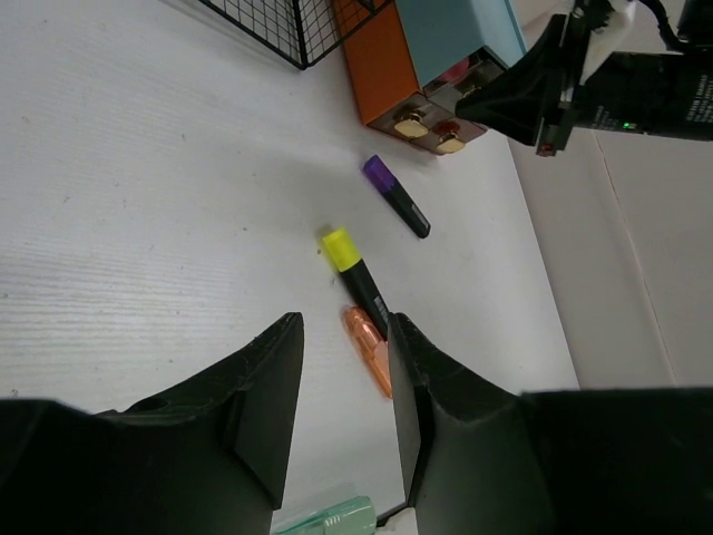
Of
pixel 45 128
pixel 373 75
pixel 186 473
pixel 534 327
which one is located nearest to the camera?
pixel 186 473

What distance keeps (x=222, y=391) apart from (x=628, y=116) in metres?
0.353

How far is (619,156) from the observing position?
0.734 meters

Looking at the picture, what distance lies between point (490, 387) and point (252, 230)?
10.21 inches

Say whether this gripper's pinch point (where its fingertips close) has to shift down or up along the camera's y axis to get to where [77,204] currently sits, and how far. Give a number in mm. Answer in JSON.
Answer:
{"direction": "up", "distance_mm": 53}

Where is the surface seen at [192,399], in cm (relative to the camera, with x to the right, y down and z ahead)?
(-2.9, 2.2, 7.6)

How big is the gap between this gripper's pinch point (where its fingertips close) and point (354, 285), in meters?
0.214

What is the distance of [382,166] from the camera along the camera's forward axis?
445 millimetres

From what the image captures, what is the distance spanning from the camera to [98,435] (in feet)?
0.136

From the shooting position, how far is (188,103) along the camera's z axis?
306 millimetres

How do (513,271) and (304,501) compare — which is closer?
(304,501)

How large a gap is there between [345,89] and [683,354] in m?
0.630

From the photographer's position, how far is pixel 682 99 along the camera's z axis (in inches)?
11.78

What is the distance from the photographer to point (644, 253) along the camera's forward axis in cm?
70.0

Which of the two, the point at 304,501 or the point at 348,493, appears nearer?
the point at 304,501

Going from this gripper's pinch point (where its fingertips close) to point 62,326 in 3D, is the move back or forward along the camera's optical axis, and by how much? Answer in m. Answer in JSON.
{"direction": "forward", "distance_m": 0.060}

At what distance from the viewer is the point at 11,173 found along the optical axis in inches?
8.36

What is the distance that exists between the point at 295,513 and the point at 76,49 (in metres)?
0.312

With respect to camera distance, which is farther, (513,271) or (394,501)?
(513,271)

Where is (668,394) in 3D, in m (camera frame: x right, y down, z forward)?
(0.024, 0.009, 0.034)

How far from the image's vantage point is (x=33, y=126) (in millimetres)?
226

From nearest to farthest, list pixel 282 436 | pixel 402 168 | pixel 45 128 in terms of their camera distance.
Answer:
pixel 282 436 → pixel 45 128 → pixel 402 168

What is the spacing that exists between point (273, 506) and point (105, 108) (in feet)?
0.836

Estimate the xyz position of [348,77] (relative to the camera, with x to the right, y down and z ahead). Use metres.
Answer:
(-0.012, -0.215, 0.477)

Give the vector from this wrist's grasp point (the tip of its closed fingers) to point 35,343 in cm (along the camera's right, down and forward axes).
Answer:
(-14.4, 1.6, 5.0)

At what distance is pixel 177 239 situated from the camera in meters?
0.269

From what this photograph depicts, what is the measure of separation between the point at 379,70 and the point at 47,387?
1.299 ft
